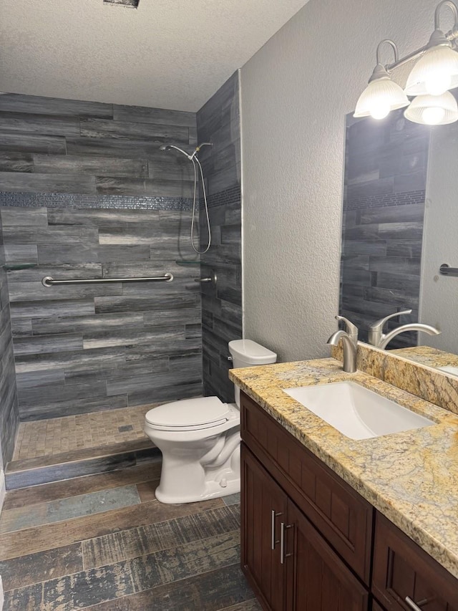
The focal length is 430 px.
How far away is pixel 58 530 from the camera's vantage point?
7.16 ft

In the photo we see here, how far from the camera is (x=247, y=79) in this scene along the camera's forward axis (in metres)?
2.51

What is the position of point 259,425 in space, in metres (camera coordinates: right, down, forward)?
(0.11, 0.42, 1.50)

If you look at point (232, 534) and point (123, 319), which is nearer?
point (232, 534)

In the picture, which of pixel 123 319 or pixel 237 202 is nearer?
pixel 237 202

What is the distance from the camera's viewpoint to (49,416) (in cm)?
333

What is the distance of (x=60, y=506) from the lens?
2.38 metres

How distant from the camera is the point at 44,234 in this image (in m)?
3.16

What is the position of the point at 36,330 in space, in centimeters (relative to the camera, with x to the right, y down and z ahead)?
(-145, 19, 324)

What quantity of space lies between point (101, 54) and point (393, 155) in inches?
69.5

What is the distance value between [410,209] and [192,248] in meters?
2.32

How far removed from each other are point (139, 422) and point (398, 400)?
7.41ft

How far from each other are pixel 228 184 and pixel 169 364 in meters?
1.59

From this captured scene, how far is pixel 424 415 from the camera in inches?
49.8

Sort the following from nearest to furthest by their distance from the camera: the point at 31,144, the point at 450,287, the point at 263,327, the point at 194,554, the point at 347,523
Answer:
the point at 347,523 → the point at 450,287 → the point at 194,554 → the point at 263,327 → the point at 31,144

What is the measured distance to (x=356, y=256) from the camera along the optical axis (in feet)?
5.66

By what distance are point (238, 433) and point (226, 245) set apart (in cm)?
127

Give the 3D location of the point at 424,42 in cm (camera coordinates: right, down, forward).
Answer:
(61, -83, 136)

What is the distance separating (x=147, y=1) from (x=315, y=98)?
0.84 meters

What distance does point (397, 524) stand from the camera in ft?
2.68

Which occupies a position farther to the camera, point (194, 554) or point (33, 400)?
point (33, 400)

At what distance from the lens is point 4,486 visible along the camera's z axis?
8.20ft

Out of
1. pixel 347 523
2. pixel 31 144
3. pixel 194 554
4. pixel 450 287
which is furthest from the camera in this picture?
pixel 31 144
